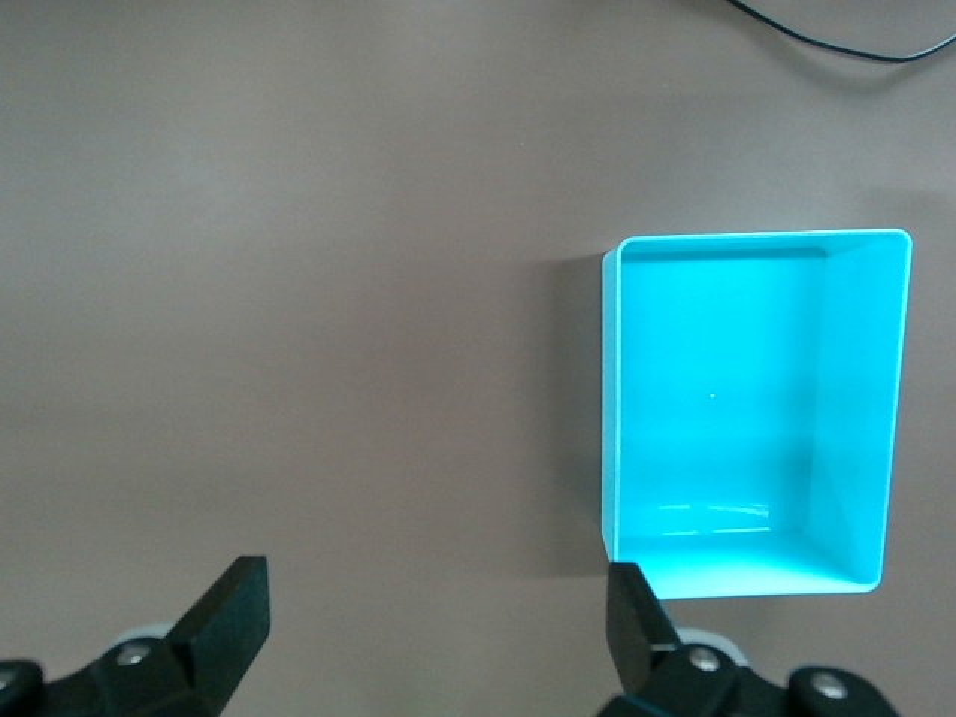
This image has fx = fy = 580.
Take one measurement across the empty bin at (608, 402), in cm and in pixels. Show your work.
Actual size ≈ 25.3 cm
Edge pixels: (602, 415), (896, 415)
Size in pixels = 896 - 602 = 294 px
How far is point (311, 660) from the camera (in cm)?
63.7
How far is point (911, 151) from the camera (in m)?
0.55
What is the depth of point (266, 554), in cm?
61.5
